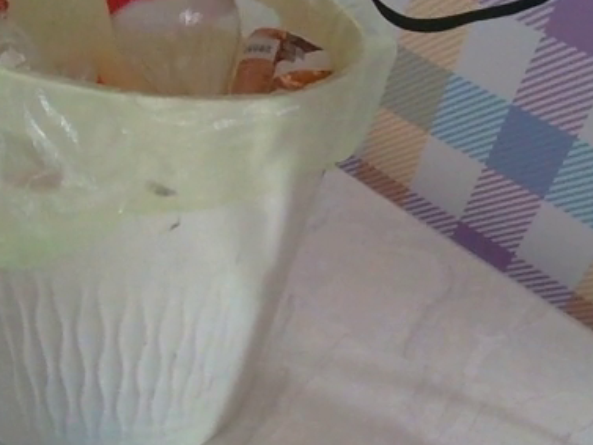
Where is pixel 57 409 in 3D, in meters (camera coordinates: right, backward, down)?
(-0.144, -0.382, 0.114)

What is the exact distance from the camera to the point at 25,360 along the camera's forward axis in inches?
14.08

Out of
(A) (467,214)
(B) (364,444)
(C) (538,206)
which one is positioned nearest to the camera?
(B) (364,444)

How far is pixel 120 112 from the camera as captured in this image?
0.25m

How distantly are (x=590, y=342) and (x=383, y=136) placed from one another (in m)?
0.40

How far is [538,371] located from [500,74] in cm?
35.5

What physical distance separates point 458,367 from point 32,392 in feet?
1.24

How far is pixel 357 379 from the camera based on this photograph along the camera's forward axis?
0.55m

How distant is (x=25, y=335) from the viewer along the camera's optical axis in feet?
1.12

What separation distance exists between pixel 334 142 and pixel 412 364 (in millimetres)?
318

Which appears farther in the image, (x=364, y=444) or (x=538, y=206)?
(x=538, y=206)

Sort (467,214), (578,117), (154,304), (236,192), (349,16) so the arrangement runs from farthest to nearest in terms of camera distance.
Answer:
(467,214), (578,117), (349,16), (154,304), (236,192)

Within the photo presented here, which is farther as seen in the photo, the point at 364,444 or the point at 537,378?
the point at 537,378

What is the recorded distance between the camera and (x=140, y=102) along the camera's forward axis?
24.8 cm

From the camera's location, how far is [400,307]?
2.098 ft

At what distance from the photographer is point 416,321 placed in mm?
625

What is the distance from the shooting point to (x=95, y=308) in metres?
0.32

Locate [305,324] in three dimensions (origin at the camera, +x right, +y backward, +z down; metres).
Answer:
(0.010, -0.590, 0.098)

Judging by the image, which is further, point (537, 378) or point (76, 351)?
point (537, 378)

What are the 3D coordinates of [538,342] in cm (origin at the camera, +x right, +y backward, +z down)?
(26.2, -63.8, 12.9)

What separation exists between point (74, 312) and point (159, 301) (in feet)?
0.14

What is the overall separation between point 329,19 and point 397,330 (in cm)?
32.0

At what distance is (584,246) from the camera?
724 mm
